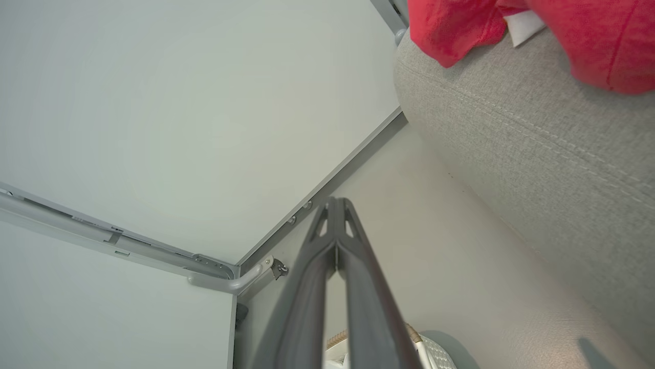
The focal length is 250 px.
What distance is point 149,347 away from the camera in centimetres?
60.4

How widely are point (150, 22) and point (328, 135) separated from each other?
18.67 inches

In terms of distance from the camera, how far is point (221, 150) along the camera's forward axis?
69.6 centimetres

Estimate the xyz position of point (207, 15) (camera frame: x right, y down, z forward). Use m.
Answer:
(-0.249, -0.350, 0.515)

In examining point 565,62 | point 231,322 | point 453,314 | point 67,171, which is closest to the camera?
point 565,62

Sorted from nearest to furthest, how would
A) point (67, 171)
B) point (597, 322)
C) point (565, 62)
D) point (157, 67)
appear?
point (565, 62) → point (597, 322) → point (157, 67) → point (67, 171)

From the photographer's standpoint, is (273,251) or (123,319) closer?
(123,319)

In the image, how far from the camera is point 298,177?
800mm

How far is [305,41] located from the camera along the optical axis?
0.581 metres

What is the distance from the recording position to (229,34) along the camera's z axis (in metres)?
0.543

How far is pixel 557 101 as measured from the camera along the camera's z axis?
0.552ft

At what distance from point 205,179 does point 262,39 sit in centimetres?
41.6

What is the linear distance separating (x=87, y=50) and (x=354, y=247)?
2.351 ft

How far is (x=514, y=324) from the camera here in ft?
1.249

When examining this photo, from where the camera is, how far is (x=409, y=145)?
0.726 m

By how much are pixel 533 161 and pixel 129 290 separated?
88.3cm

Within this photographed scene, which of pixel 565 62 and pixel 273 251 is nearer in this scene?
pixel 565 62

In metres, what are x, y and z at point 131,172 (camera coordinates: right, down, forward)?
(-0.533, -0.029, 0.675)

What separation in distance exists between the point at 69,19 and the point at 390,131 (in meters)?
0.808

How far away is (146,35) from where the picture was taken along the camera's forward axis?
0.507m

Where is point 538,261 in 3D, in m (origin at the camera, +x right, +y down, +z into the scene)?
(0.342, 0.126, 0.397)

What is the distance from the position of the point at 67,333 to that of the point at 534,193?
33.55 inches

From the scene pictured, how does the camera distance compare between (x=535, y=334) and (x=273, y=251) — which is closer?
(x=535, y=334)
